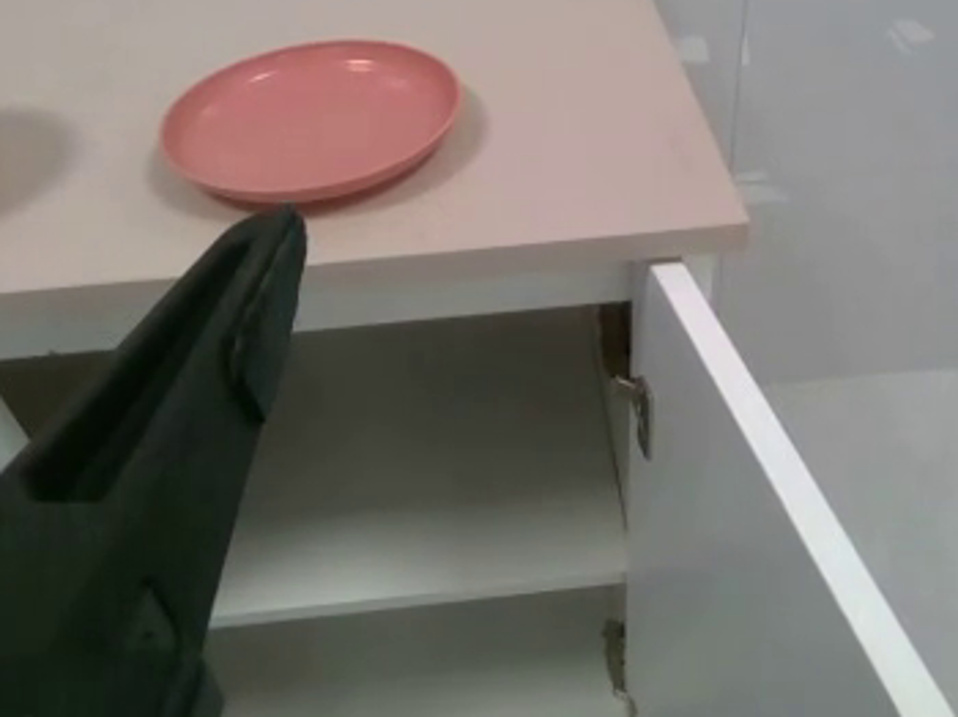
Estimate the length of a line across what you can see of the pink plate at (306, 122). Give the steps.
Real span ≈ 16.6 cm
Edge pixels: (161, 141), (460, 103)
Apparent span = √((460 - 161)² + (141 - 103)²) = 301 px
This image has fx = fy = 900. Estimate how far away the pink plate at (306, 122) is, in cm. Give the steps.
Depth = focal length · real span / apparent span = 900 · 16.6 / 301 = 49.6 cm
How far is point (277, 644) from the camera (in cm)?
91.8
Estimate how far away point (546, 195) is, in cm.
46.5
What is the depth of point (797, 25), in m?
1.06
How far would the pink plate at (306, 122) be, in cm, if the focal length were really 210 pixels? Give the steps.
Depth = focal length · real span / apparent span = 210 · 16.6 / 301 = 11.6 cm
